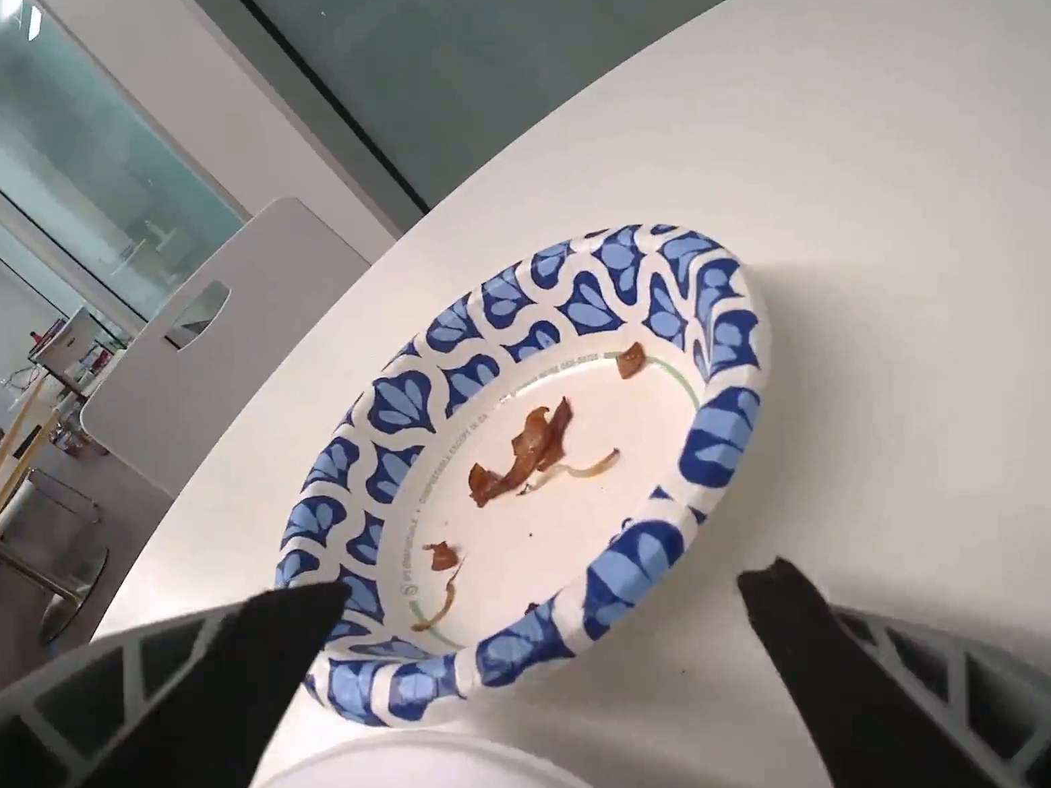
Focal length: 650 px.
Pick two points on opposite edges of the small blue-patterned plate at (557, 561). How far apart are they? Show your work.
Real size ~ 16.6 cm
Edges: (315, 695), (728, 250)
Apparent size = sqrt((728 - 315)**2 + (695 - 250)**2) = 607 px
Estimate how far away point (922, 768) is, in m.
0.07
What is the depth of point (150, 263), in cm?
264.8
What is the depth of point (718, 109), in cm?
35.3
